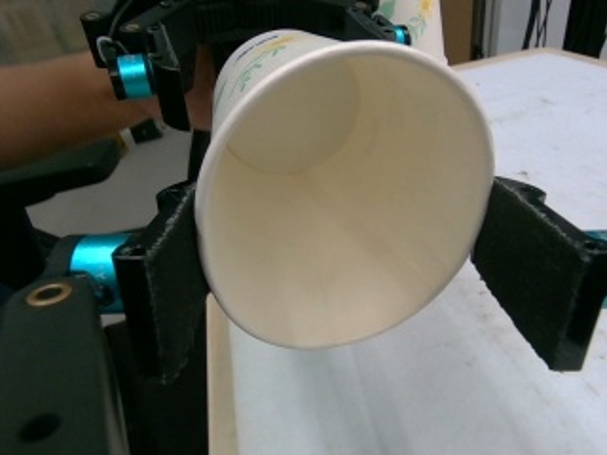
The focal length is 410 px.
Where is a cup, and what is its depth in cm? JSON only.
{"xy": [336, 190], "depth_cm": 14.8}
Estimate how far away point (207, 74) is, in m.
0.22
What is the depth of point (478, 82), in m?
0.55
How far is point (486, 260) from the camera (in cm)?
10.2
